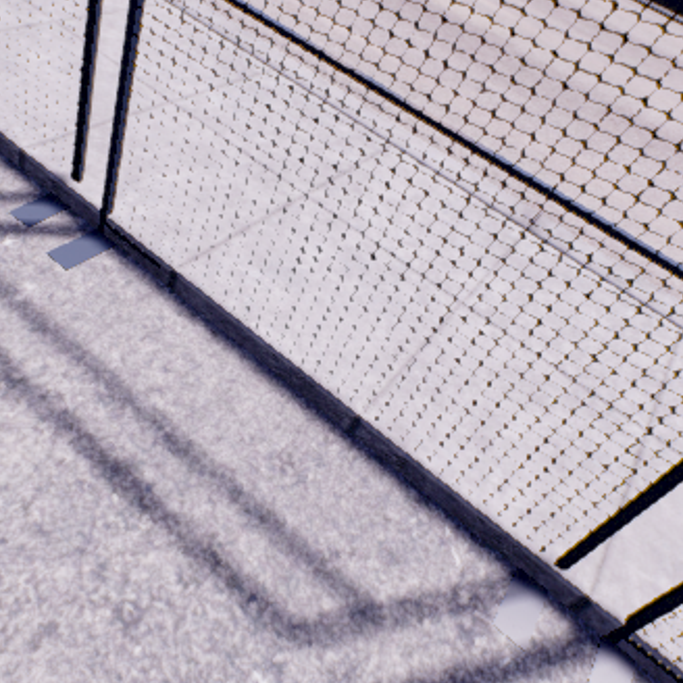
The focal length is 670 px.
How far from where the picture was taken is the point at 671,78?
34.0 ft

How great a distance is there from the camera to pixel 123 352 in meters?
3.21

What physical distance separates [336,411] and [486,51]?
6.77m

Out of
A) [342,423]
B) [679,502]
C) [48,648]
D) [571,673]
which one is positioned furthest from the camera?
[679,502]

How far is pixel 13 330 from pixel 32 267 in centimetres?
44

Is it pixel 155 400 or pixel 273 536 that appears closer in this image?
pixel 273 536

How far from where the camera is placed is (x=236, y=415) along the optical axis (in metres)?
3.21

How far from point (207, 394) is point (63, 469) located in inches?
29.8

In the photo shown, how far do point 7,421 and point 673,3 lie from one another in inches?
111

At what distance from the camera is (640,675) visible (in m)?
3.10

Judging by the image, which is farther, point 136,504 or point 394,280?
point 394,280

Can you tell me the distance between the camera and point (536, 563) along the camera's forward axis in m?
3.16

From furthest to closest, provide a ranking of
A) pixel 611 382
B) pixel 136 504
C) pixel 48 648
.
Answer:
pixel 611 382 → pixel 136 504 → pixel 48 648

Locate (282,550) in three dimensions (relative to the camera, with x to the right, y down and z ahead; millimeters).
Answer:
(-261, 859, 2854)

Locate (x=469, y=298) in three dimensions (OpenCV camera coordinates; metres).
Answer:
(0.78, -0.29, 4.25)

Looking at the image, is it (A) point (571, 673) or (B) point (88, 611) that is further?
(A) point (571, 673)

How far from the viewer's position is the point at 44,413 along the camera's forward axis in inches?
112

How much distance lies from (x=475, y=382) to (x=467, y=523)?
0.81 m

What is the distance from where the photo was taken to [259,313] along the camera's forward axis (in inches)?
138

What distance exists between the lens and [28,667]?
2.25 metres

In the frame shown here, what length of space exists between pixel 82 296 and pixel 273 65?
3121mm

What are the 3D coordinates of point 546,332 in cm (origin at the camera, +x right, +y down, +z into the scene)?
(126, -8, 430)

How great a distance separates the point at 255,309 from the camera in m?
3.52
